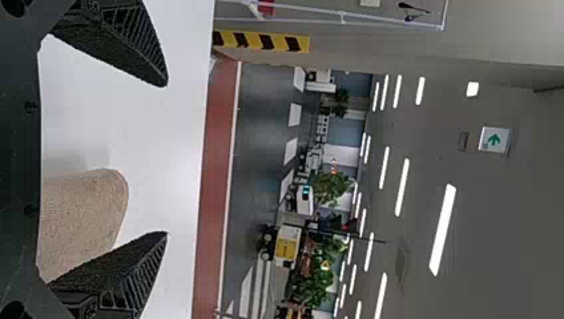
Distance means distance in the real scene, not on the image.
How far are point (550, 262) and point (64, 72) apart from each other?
2.916 meters

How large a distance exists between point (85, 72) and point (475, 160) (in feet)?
12.788

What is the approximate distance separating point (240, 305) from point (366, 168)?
761.2 cm

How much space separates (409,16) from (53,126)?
1.753 meters

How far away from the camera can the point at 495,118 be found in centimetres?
302.0

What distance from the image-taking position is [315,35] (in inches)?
76.46

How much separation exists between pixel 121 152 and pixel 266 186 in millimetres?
4973

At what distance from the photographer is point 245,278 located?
4.580 meters

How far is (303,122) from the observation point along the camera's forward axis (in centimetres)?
934.7

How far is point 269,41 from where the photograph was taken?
6.648ft

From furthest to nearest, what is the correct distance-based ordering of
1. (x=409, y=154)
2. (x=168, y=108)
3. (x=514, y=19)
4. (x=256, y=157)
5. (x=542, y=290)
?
(x=409, y=154) → (x=256, y=157) → (x=542, y=290) → (x=514, y=19) → (x=168, y=108)

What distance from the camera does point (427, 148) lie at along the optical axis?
5.047 meters

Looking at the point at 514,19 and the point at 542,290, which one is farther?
the point at 542,290

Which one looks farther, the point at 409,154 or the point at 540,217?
the point at 409,154

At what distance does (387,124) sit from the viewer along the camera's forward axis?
8877mm

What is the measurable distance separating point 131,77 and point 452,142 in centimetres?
449.6

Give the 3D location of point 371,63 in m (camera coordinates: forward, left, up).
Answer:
(2.202, -0.687, 0.731)

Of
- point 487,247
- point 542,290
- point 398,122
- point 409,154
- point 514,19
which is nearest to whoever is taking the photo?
point 514,19

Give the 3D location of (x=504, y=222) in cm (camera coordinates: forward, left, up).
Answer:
(263.2, -205.6, -59.5)

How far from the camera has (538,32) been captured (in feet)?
5.566

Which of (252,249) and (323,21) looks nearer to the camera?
(323,21)

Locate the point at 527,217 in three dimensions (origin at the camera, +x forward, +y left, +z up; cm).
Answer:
(235.0, -202.2, -48.7)

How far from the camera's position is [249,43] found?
2.063m
